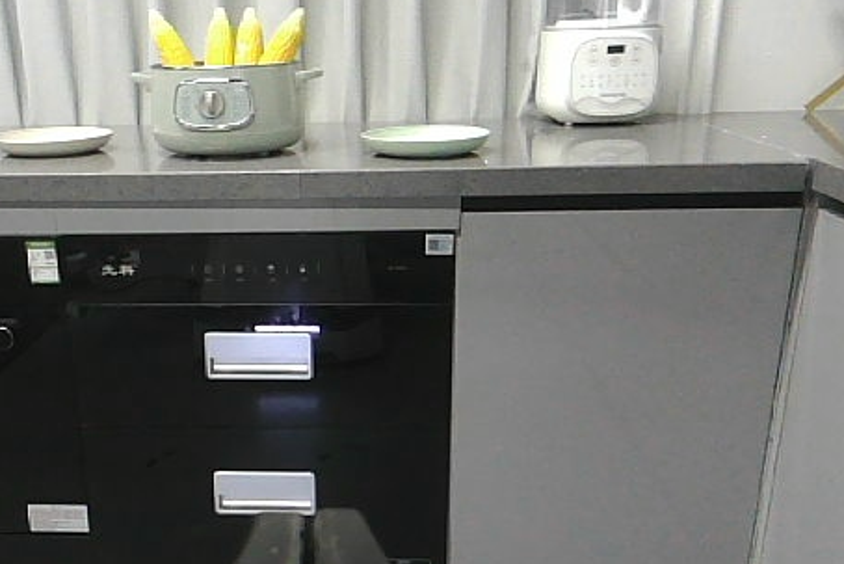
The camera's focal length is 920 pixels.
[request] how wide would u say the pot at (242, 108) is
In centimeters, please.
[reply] 12.2cm
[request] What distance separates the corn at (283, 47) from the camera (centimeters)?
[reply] 142.9cm
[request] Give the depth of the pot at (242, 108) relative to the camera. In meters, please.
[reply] 1.353m
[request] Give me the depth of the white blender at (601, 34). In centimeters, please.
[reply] 158.1cm
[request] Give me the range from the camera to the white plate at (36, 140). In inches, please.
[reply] 58.4in
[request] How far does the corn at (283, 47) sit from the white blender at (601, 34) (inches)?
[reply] 22.1in
